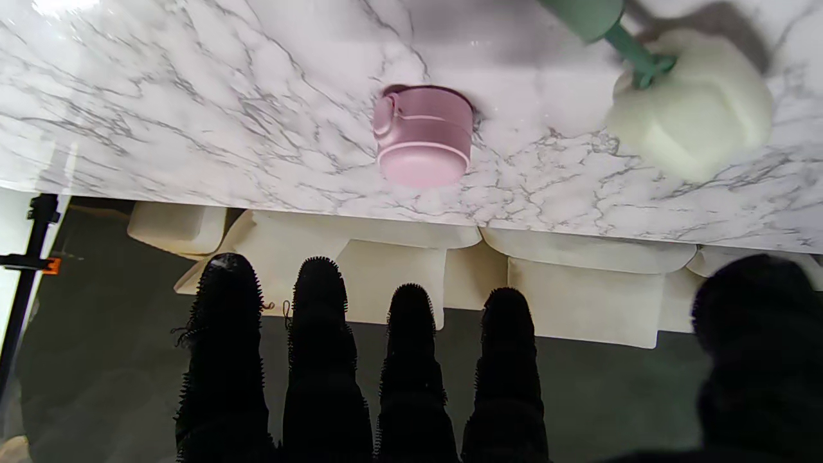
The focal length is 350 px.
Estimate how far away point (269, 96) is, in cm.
24.1
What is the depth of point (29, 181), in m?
0.468
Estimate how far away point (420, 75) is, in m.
0.208
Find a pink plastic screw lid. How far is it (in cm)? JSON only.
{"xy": [421, 124], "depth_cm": 21.3}
